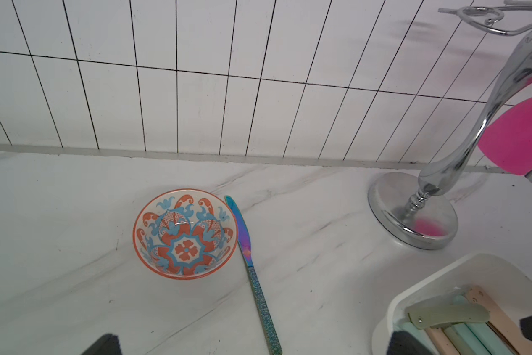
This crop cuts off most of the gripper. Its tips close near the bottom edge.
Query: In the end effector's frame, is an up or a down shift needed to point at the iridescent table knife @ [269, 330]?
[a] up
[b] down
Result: [b] down
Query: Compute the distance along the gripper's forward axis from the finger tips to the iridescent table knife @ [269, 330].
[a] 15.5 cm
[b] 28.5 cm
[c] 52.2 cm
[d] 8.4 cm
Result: [a] 15.5 cm
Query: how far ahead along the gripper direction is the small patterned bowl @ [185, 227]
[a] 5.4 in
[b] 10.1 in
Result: [b] 10.1 in
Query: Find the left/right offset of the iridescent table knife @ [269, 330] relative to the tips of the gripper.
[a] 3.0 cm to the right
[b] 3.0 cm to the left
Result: [a] 3.0 cm to the right
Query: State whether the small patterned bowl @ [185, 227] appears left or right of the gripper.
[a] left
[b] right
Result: [a] left
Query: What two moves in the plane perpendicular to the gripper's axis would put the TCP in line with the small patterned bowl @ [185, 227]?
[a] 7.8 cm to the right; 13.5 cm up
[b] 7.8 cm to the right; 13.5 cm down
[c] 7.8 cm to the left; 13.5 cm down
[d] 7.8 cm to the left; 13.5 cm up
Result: [c] 7.8 cm to the left; 13.5 cm down
